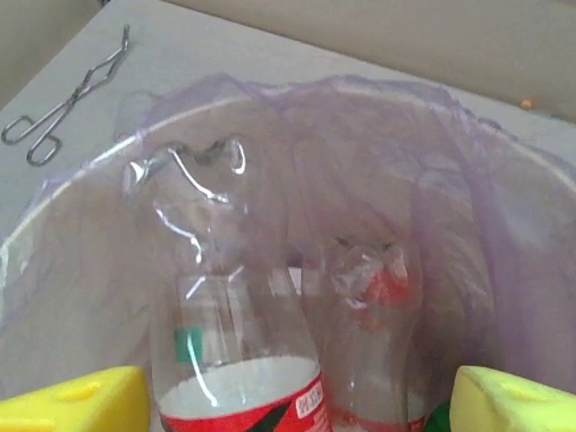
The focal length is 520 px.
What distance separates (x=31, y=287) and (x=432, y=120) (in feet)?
0.584

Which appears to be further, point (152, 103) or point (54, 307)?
point (152, 103)

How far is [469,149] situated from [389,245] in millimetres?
76

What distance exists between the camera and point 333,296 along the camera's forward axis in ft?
0.870

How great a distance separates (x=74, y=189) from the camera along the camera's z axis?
224mm

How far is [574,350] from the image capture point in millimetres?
207

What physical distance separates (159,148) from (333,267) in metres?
0.104

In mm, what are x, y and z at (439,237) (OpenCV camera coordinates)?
(71, 10, 244)

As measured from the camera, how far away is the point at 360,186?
24.4cm

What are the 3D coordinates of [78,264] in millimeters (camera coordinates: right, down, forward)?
(-94, 22, 235)

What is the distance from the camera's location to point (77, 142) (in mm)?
662

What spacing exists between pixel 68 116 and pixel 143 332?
501 mm

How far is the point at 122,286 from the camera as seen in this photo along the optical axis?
26.0cm

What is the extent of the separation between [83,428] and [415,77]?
0.598m

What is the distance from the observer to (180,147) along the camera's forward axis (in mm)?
230

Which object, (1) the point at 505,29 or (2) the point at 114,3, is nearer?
(1) the point at 505,29

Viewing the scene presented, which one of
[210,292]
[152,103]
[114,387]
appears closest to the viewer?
[114,387]

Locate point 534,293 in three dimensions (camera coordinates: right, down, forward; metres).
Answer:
(0.100, 0.032, 0.210)

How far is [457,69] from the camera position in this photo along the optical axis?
576mm

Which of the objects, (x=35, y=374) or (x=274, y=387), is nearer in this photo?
(x=274, y=387)

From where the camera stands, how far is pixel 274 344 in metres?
0.211

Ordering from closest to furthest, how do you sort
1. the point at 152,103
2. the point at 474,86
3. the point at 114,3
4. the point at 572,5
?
the point at 572,5, the point at 474,86, the point at 152,103, the point at 114,3

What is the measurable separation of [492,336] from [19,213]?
565mm
